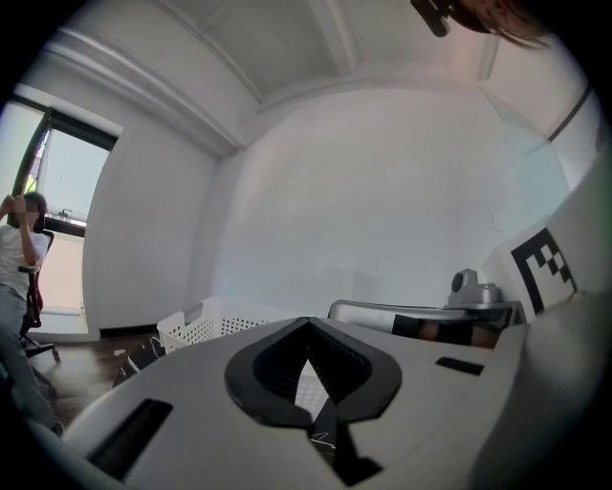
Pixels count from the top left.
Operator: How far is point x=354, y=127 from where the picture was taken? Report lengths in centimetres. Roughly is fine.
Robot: 77
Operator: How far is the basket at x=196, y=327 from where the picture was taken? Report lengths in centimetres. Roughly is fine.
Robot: 29
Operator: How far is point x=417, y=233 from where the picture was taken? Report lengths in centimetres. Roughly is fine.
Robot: 57
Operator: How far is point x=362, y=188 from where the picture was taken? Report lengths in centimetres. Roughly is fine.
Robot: 70
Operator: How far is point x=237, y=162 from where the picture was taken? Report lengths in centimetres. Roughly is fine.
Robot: 120
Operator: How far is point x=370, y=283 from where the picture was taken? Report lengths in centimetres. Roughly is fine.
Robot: 63
